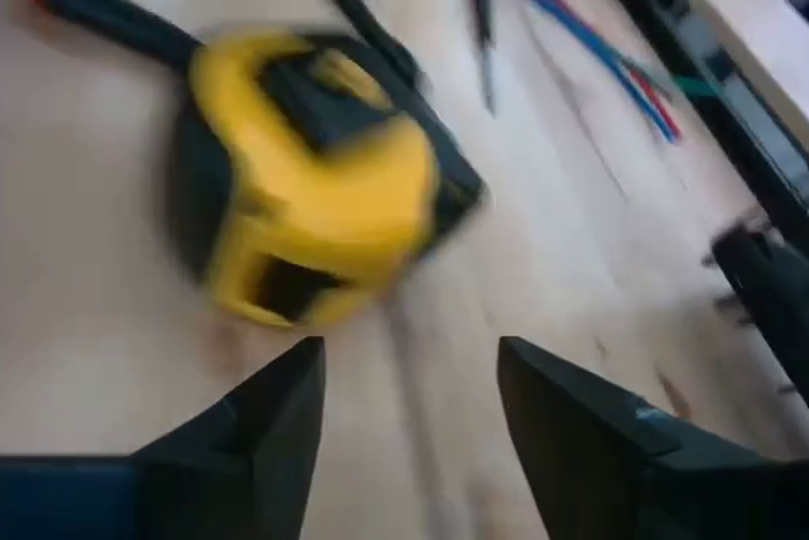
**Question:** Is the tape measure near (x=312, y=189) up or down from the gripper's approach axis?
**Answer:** Up.

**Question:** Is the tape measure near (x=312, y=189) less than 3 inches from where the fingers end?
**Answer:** Yes.

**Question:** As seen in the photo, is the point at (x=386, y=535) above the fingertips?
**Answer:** No.

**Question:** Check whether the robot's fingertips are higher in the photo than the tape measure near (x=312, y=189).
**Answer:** No.

